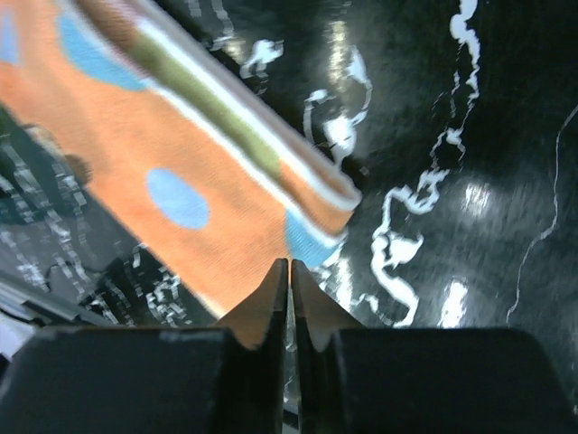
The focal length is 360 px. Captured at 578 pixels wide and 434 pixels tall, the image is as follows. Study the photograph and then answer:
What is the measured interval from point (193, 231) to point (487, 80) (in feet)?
0.55

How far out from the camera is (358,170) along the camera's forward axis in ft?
0.52

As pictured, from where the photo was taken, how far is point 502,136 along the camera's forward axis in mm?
125

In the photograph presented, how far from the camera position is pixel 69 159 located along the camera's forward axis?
0.23m

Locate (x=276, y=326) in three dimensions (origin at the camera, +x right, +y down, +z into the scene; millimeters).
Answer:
(-4, 24, 80)

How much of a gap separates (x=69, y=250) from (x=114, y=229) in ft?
0.36

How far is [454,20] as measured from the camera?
0.11 meters

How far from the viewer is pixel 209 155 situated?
17.6 cm

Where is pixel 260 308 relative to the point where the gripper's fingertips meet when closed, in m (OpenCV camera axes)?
(-0.007, 0.003, -0.058)

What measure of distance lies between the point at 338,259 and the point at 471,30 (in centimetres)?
12.0

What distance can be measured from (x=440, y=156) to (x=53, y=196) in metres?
0.32

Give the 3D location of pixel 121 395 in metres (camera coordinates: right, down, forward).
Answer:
(-0.015, 0.015, 0.031)

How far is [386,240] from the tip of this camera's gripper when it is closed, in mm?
54

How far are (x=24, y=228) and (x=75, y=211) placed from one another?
13.5cm

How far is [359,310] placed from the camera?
208 mm

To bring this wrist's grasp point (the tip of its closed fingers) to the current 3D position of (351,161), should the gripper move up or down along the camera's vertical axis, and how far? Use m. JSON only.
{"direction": "up", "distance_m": 0.046}

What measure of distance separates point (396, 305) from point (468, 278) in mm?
43

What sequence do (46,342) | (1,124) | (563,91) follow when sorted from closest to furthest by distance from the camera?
(46,342)
(563,91)
(1,124)

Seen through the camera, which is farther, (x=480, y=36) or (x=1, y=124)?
(x=1, y=124)

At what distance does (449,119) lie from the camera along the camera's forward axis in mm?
131

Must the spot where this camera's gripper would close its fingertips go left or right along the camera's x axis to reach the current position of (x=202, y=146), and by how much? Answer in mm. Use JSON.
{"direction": "left", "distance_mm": 43}

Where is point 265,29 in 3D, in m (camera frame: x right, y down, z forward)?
(-0.011, -0.079, 0.144)

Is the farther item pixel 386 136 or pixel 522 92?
pixel 386 136

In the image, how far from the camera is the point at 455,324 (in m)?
0.18

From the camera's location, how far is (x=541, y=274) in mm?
146

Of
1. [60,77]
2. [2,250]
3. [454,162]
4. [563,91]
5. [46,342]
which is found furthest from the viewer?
[2,250]

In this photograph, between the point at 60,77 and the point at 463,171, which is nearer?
the point at 463,171
